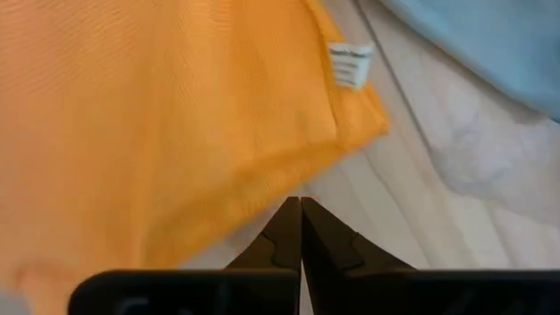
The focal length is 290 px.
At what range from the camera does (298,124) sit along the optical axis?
0.145 metres

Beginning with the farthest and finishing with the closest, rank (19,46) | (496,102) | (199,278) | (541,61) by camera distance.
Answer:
(496,102), (541,61), (19,46), (199,278)

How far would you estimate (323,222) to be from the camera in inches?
3.26

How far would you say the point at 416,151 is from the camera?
0.565 feet

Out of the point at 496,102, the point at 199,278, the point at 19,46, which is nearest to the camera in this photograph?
the point at 199,278

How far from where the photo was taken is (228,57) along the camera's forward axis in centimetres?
13.6

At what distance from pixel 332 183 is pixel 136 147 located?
0.100 m

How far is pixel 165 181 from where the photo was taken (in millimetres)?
132

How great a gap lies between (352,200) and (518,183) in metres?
0.123

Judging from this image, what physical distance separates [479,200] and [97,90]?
225mm

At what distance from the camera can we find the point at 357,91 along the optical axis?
152mm

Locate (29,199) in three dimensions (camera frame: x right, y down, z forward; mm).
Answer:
(-107, 18, 121)

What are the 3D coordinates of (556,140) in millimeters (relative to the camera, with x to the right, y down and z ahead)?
(191, -12, 201)

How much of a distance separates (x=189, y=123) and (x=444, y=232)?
0.540ft

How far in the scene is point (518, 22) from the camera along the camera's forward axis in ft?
0.492

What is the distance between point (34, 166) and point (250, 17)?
116mm

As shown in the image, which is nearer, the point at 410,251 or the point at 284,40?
the point at 284,40

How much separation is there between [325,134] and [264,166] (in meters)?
0.035

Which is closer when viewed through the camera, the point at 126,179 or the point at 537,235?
the point at 126,179

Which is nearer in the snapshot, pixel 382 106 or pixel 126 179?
pixel 126 179

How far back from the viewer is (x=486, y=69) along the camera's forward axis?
0.163 m

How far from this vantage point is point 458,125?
179 millimetres

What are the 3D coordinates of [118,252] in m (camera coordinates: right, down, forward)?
(-0.074, 0.043, 0.130)
